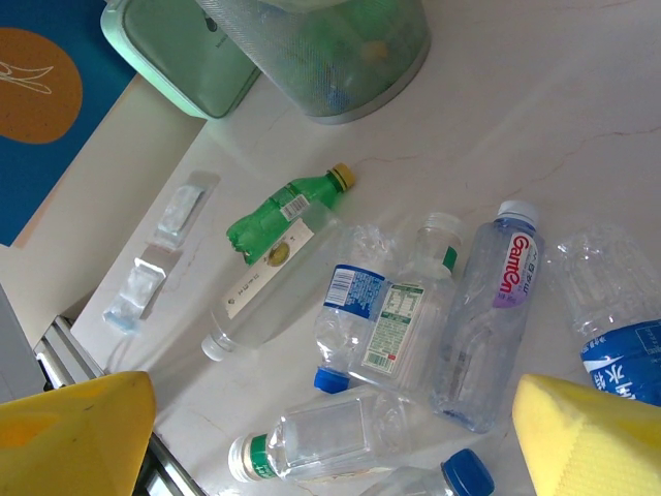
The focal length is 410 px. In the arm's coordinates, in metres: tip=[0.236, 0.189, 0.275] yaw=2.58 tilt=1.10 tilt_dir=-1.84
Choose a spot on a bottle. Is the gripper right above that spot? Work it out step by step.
Bottle: pixel (480, 338)
Where the gripper would land: (509, 464)
Error right in the image ≈ 0.003 m
Error up in the image ≈ 0.079 m
Image right, in the arm's axes = (cos(yaw), sin(yaw)) = (cos(2.58), sin(2.58)) = (-0.846, 0.533)
Image up, in the arm's axes = (-sin(yaw), cos(yaw)) = (-0.533, -0.846)
Move = error right * image right + error up * image up = 0.003 * (-0.846, 0.533) + 0.079 * (-0.533, -0.846) = (-0.045, -0.065) m
Goal = tip + move = (0.236, 0.189) + (-0.045, -0.065) = (0.191, 0.124) m
Distance to move = sqrt((-0.045)^2 + (-0.065)^2) = 0.079 m
Lined up (within 0.02 m)? 0.079 >= 0.02, so no
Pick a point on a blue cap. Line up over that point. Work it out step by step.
Blue cap: pixel (467, 474)
Where the gripper would land: (509, 464)
Error right in the image ≈ -0.023 m
Error up in the image ≈ -0.007 m
Image right, in the arm's axes = (cos(yaw), sin(yaw)) = (cos(2.58), sin(2.58)) = (-0.846, 0.533)
Image up, in the arm's axes = (-sin(yaw), cos(yaw)) = (-0.533, -0.846)
Move = error right * image right + error up * image up = -0.023 * (-0.846, 0.533) + (-0.007) * (-0.533, -0.846) = (0.023, -0.006) m
Goal = tip + move = (0.236, 0.189) + (0.023, -0.006) = (0.259, 0.183) m
Distance to move = sqrt(0.023^2 + (-0.006)^2) = 0.024 m
Lined up before the move (within 0.02 m)? 0.024 >= 0.02, so no
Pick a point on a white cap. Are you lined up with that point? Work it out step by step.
White cap: pixel (512, 209)
Where the gripper would land: (509, 464)
Error right in the image ≈ 0.046 m
Error up in the image ≈ 0.182 m
Image right, in the arm's axes = (cos(yaw), sin(yaw)) = (cos(2.58), sin(2.58)) = (-0.846, 0.533)
Image up, in the arm's axes = (-sin(yaw), cos(yaw)) = (-0.533, -0.846)
Move = error right * image right + error up * image up = 0.046 * (-0.846, 0.533) + 0.182 * (-0.533, -0.846) = (-0.136, -0.129) m
Goal = tip + move = (0.236, 0.189) + (-0.136, -0.129) = (0.100, 0.060) m
Distance to move = sqrt((-0.136)^2 + (-0.129)^2) = 0.187 m
Lined up (within 0.02 m)? 0.187 >= 0.02, so no
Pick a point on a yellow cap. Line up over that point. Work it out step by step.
Yellow cap: pixel (341, 171)
Where the gripper would land: (509, 464)
Error right in the image ≈ -0.119 m
Error up in the image ≈ 0.308 m
Image right, in the arm's axes = (cos(yaw), sin(yaw)) = (cos(2.58), sin(2.58)) = (-0.846, 0.533)
Image up, in the arm's axes = (-sin(yaw), cos(yaw)) = (-0.533, -0.846)
Move = error right * image right + error up * image up = -0.119 * (-0.846, 0.533) + 0.308 * (-0.533, -0.846) = (-0.063, -0.324) m
Goal = tip + move = (0.236, 0.189) + (-0.063, -0.324) = (0.173, -0.135) m
Distance to move = sqrt((-0.063)^2 + (-0.324)^2) = 0.330 m
Lined up before the move (within 0.02 m)? 0.330 >= 0.02, so no
